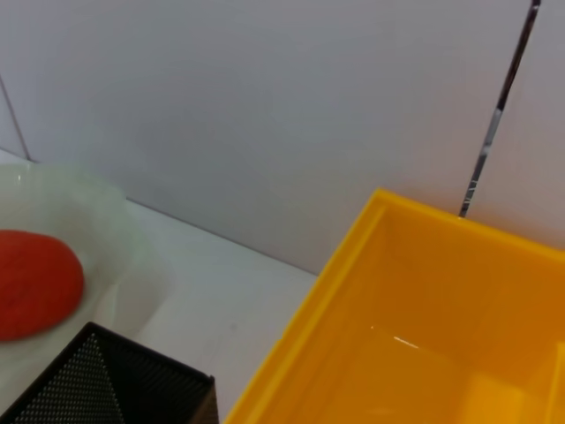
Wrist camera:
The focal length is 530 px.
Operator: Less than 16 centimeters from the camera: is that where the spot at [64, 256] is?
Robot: Nope.
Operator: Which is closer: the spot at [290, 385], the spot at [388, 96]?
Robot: The spot at [290, 385].
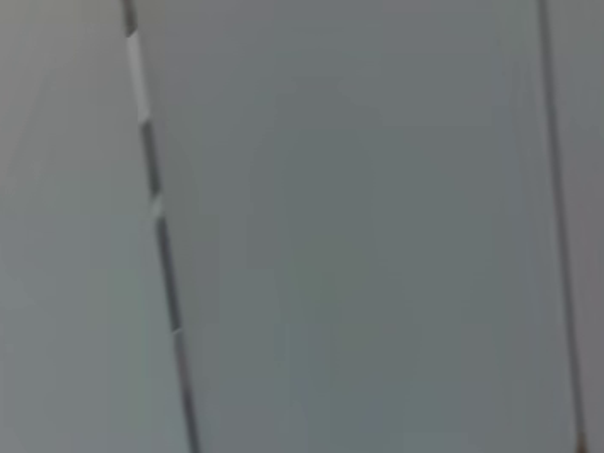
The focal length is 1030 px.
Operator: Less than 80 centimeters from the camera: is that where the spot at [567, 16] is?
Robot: Yep.
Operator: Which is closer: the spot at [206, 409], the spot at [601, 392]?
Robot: The spot at [601, 392].
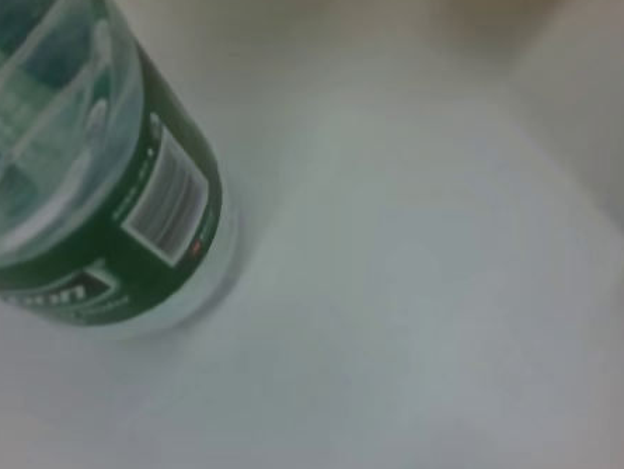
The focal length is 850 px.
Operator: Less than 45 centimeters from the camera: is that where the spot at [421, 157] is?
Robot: Yep.
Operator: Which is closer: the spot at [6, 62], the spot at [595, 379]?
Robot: The spot at [6, 62].
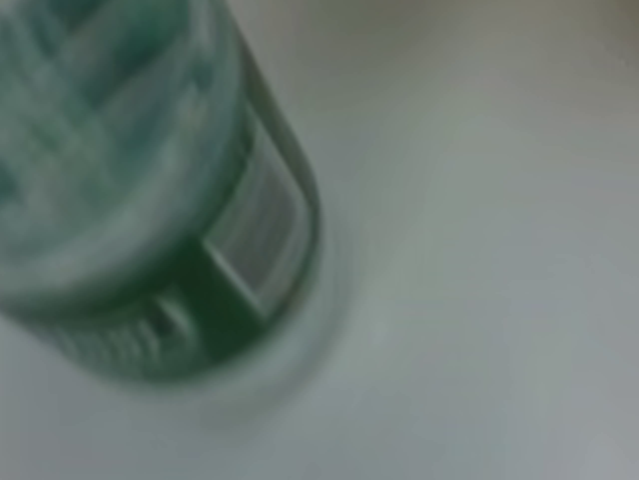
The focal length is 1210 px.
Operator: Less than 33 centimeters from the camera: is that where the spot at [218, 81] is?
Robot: Yep.
